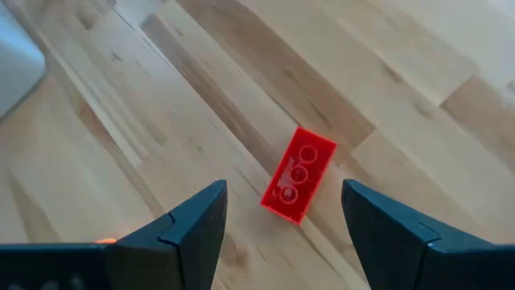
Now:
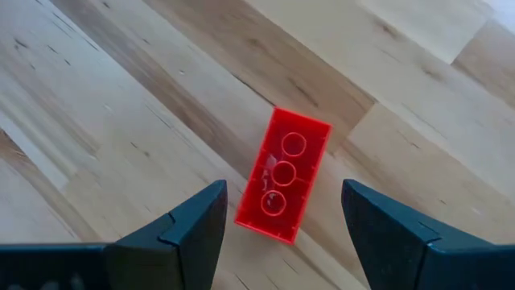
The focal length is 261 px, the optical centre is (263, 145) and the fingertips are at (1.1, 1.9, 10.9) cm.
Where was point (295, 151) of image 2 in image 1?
[309, 159]
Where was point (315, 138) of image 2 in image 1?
[324, 151]
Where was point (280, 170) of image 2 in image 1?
[296, 172]
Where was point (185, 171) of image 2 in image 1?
[226, 164]
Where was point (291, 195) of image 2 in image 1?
[302, 190]
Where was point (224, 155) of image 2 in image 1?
[255, 154]
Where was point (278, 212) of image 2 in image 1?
[291, 201]
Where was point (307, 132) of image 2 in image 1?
[319, 147]
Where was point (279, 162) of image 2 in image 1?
[296, 166]
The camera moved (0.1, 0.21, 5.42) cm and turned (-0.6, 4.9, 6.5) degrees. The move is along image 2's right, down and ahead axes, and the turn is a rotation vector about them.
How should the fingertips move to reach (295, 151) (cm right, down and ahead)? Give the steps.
Match in image 1: (309, 159)
Lens distortion: small
Corrected for the turn = (309, 159) rotated by (0.6, -4.9, -6.5) degrees = (287, 152)
Parallax in x = 287 − 295 = -8 px, too small to triangulate
Depth by eye ≈ 13.6 cm
Right of the camera = (x − centre x) × depth ÷ focal length = (295 − 263) × 13.6 ÷ 261 = 1.7 cm
Down from the camera = (y − centre y) × depth ÷ focal length = (151 − 145) × 13.6 ÷ 261 = 0.3 cm
Offset = (right, down, depth) − fingertips = (1.7, 0.3, 13.6) − (1.1, 1.9, 10.9) = (0.6, -1.6, 2.7) cm
Between the fingers? no
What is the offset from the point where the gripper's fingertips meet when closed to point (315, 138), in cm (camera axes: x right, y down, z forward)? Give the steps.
Match in image 1: (324, 151)
Lens distortion: small
Corrected for the turn = (324, 151) rotated by (0.6, -4.9, -6.5) degrees = (301, 143)
Parallax in x = 301 − 315 = -14 px
Pixels from centre = 301 − 263 = 38 px
Depth = (focal length × move right − pixels from centre × move ahead) ÷ parallax = (261 × 0.1 − 38 × 5.42) ÷ (-14) = (26.1 − 205.96) ÷ (-14) = -179.86 ÷ (-14) = 12.8 cm
Right of the camera = (x − centre x) × depth ÷ focal length = (315 − 263) × 12.8 ÷ 261 = 2.6 cm
Down from the camera = (y − centre y) × depth ÷ focal length = (138 − 145) × 12.8 ÷ 261 = -0.3 cm
Offset = (right, down, depth) − fingertips = (2.6, -0.3, 12.8) − (1.1, 1.9, 10.9) = (1.5, -2.2, 1.9) cm
Between the fingers? no
